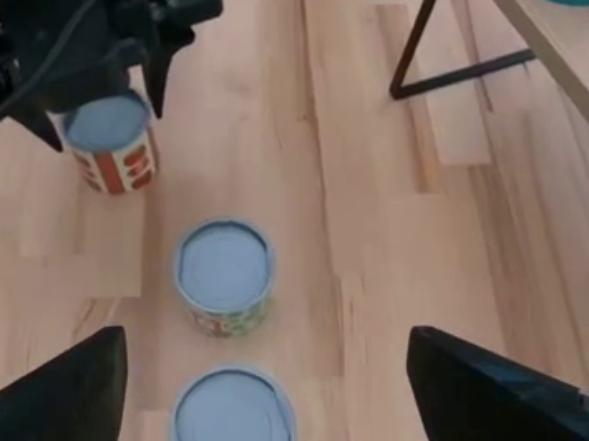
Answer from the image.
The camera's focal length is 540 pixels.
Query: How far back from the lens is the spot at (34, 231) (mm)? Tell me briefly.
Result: Relative to the camera, the spot at (34, 231) sits at a depth of 386 millimeters.
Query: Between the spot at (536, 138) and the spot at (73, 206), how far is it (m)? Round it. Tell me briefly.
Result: The straight-line distance between the spot at (73, 206) and the spot at (536, 138) is 0.38 meters.
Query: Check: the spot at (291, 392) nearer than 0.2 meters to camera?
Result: no
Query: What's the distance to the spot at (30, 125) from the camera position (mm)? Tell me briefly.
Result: From the viewpoint of this photo, the spot at (30, 125) is 327 millimeters away.
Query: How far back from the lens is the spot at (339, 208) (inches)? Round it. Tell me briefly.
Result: From the viewpoint of this photo, the spot at (339, 208) is 17 inches away.
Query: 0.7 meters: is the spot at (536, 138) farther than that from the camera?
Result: no
